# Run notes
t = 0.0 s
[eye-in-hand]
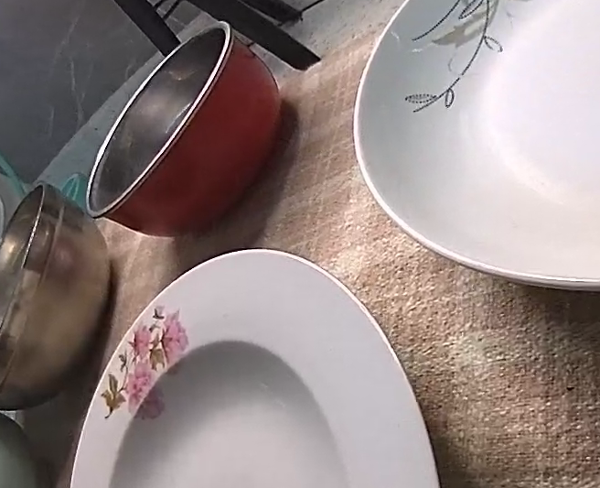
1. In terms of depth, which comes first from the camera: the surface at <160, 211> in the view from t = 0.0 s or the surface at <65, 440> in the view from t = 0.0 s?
The surface at <160, 211> in the view from t = 0.0 s is nearer the lens.
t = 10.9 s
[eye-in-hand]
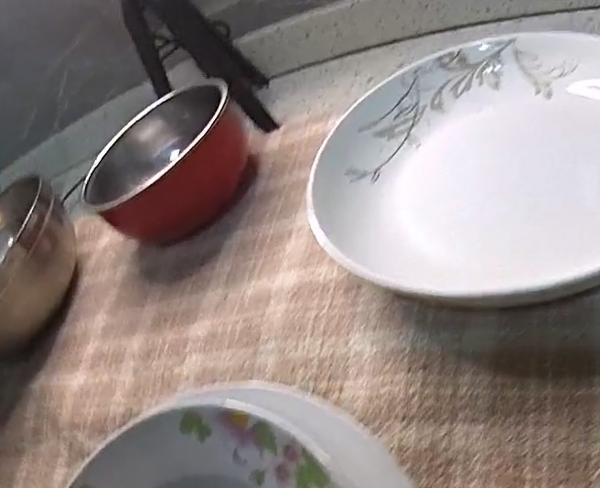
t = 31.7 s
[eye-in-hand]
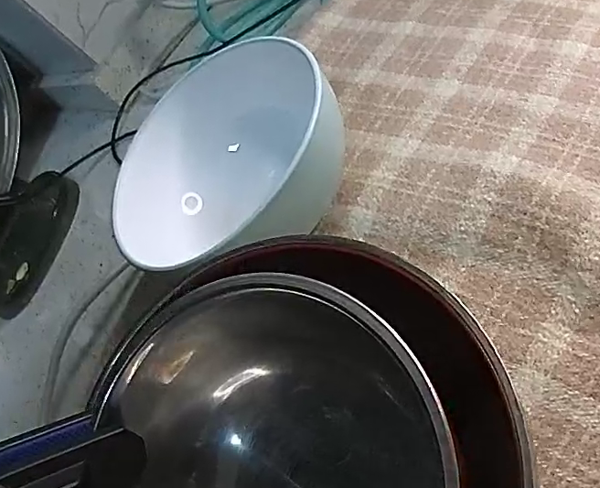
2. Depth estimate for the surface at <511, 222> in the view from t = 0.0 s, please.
Roughly 5.8 inches from the viewpoint.
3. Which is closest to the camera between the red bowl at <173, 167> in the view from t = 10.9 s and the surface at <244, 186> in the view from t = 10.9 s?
The red bowl at <173, 167> in the view from t = 10.9 s sits closer.
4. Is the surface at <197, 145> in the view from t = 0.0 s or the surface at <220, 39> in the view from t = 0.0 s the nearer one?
That's the surface at <197, 145> in the view from t = 0.0 s.
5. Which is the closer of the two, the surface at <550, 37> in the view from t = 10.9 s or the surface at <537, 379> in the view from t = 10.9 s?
The surface at <537, 379> in the view from t = 10.9 s is in front.
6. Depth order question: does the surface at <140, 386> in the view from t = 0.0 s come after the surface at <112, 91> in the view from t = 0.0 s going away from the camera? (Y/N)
N
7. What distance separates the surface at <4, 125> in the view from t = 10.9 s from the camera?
Estimated at 24.9 inches.
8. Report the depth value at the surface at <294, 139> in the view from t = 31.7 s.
About 9.4 inches.
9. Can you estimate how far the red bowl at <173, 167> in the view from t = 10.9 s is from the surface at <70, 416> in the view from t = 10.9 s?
The distance is about 5.9 inches.
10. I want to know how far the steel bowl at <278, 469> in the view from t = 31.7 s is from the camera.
About 6.0 inches.
